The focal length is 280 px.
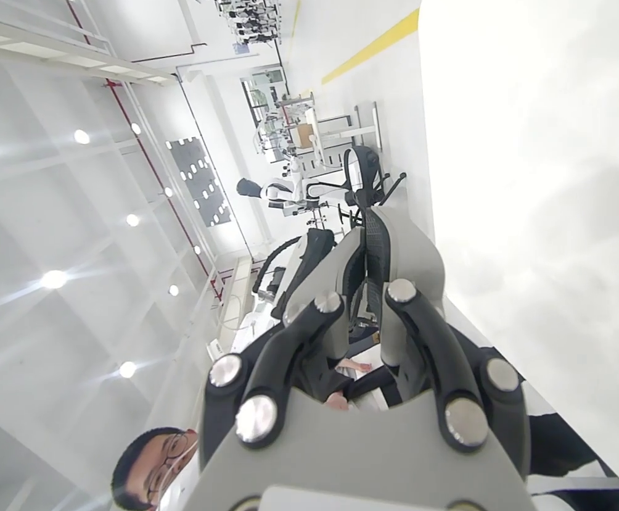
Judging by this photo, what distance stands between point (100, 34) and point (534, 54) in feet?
26.527

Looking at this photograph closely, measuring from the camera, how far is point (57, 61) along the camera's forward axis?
16.366 ft

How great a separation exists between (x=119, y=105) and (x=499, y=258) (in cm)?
773.3

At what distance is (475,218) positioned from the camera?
0.405 metres

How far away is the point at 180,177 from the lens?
6923 millimetres

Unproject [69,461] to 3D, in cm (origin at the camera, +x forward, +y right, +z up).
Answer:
(395.2, -257.8, -224.4)

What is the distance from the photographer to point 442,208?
0.506m

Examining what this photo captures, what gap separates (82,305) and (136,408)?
5.554ft

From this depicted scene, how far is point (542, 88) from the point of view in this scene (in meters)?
0.220

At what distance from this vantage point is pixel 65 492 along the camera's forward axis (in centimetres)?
385.5

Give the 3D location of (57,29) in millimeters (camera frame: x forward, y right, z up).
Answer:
(4826, -3904, 3609)

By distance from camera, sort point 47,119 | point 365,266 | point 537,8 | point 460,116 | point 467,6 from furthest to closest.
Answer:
point 47,119 > point 460,116 > point 467,6 > point 537,8 > point 365,266

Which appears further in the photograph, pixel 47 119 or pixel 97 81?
pixel 97 81

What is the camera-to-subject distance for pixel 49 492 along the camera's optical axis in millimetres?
3718

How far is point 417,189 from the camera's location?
2.102 metres

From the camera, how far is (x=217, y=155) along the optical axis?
685.0cm

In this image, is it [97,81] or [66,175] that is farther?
[97,81]

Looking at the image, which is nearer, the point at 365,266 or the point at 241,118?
the point at 365,266

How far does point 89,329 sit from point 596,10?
5.445m

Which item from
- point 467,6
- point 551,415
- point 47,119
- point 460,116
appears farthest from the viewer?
point 47,119

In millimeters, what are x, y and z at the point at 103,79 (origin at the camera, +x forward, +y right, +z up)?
(6012, -3977, 3547)

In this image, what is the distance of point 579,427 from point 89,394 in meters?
5.224

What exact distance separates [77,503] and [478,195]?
5267 mm
